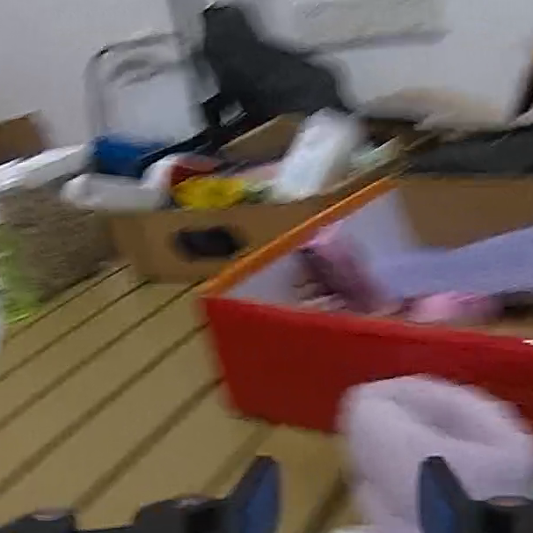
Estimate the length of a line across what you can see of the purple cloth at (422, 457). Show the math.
True size ≈ 6.0 cm
Endpoints: (363, 515), (489, 395)
Size in pixels = √((489 − 363)² + (515 − 395)²) = 174 px
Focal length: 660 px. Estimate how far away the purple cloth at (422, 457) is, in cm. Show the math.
Distance from the camera = focal length × true size / size in pixels = 660 × 6.0 / 174 = 22.8 cm
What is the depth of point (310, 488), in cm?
28.3
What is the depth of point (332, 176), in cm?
49.0
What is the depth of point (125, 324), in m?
0.484
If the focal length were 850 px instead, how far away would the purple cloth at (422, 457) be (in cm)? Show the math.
Distance from the camera = focal length × true size / size in pixels = 850 × 6.0 / 174 = 29.3 cm
